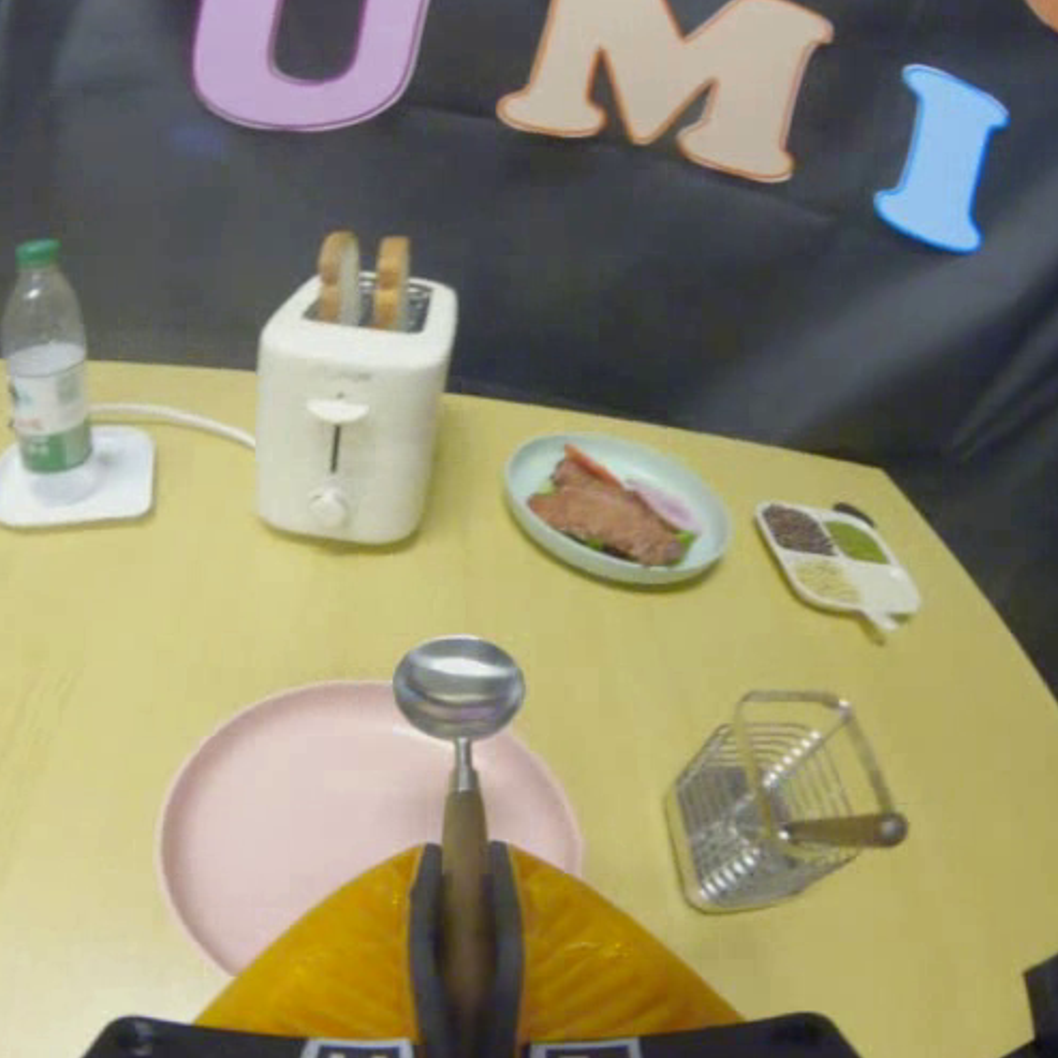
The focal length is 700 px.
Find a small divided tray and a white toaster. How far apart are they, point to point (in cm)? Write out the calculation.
Small divided tray: at (840, 556), depth ≈ 61.9 cm
White toaster: at (355, 408), depth ≈ 41.3 cm
Gap across the image ≈ 43.6 cm
Depth gap = 61.9 − 41.3 = 20.6 cm
Total distance = √(gap across the image² + depth gap²) = √(43.6² + 20.6²) = 48.2 cm
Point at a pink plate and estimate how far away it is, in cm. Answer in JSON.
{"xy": [290, 805], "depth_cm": 32.5}
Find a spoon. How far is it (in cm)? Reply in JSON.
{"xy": [462, 717], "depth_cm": 21.9}
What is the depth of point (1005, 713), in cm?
49.7
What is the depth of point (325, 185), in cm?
66.8
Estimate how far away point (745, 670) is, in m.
0.486
